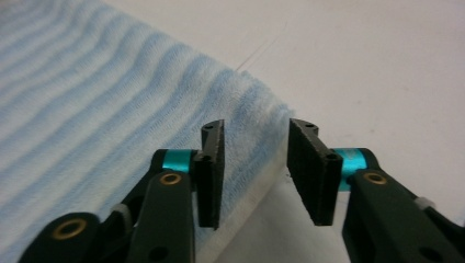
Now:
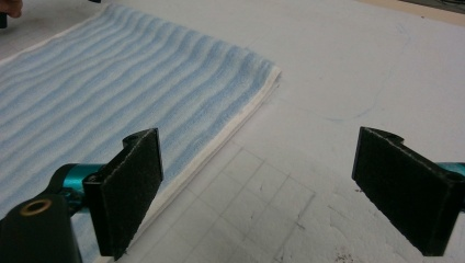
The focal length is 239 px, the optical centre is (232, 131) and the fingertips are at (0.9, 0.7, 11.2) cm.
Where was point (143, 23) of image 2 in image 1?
[82, 14]
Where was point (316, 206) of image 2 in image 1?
out of view
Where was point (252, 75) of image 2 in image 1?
[253, 136]
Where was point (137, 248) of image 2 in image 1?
out of view
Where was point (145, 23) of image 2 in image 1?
[85, 14]
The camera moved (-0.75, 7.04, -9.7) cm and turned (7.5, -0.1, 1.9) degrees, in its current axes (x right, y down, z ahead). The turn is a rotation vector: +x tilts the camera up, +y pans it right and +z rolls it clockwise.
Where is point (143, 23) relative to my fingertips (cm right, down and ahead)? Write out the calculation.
Match in image 1: (82, 14)
Lens distortion: small
With the camera's turn undone = (82, 14) rotated by (-7.5, 0.1, -1.9) degrees = (87, 55)
Disparity in x = 87 - 143 = -56 px
Pixels from centre = 87 - 232 = -145 px
Depth = (focal length · move right - pixels from centre · move ahead) / disparity = (239 · (-0.75) - (-145) · (-9.7)) / (-56) = (-179.25 - 1406.5) / (-56) = -1585.75 / (-56) = 28.3 cm
Right of the camera = (x - centre x) · depth / focal length = (143 - 232) · 28.3 / 239 = -10.5 cm
Down from the camera = (y - centre y) · depth / focal length = (23 - 131) · 28.3 / 239 = -12.8 cm
From the fingertips = (right, down, depth) - fingertips = (-10.5, -12.8, 28.3) - (0.9, 0.7, 11.2) = (-11.4, -13.5, 17.1) cm
Would closing now pinch that exact spot? no
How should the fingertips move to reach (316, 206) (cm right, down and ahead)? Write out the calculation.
Match in image 1: out of view, so can't triangulate
Depth ≈ 14.7 cm
Right of the camera = (x - centre x) · depth / focal length = (316 - 232) · 14.7 / 239 = 5.2 cm
Down from the camera = (y - centre y) · depth / focal length = (206 - 131) · 14.7 / 239 = 4.6 cm
From the fingertips = (right, down, depth) - fingertips = (5.2, 4.6, 14.7) - (0.9, 0.7, 11.2) = (4.3, 3.9, 3.5) cm
Would closing now pinch that exact spot? no
